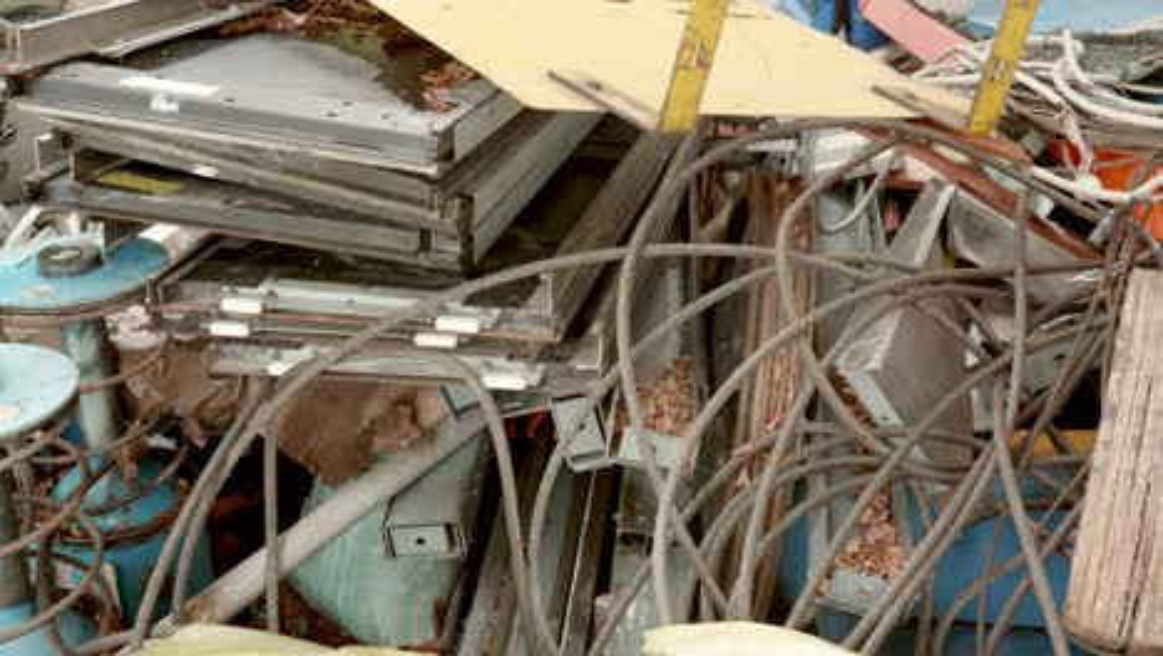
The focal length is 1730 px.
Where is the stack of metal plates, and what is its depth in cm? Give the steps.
Location: (299, 147)
Edges: (21, 103), (557, 167)
Size in the image = √((557 - 21)² + (167 - 103)²) = 540 px
Real size ≈ 74.9 cm
Distance = focal length · real size / size in the image = 1730 · 74.9 / 540 = 240.0 cm
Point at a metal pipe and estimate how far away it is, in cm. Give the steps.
Location: (329, 523)
Edges: (162, 624), (480, 418)
Size in the image = √((480 - 162)² + (624 - 418)²) = 379 px
Real size ≈ 56.0 cm
Distance = focal length · real size / size in the image = 1730 · 56.0 / 379 = 255.6 cm
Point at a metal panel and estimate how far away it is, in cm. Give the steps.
Location: (277, 103)
Edges: (33, 83), (510, 118)
Size in the image = √((510 - 33)² + (118 - 83)²) = 478 px
Real size ≈ 64.8 cm
Distance = focal length · real size / size in the image = 1730 · 64.8 / 478 = 234.5 cm
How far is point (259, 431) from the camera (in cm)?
240.6
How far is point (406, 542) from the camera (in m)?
2.64
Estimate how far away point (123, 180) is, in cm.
246.3
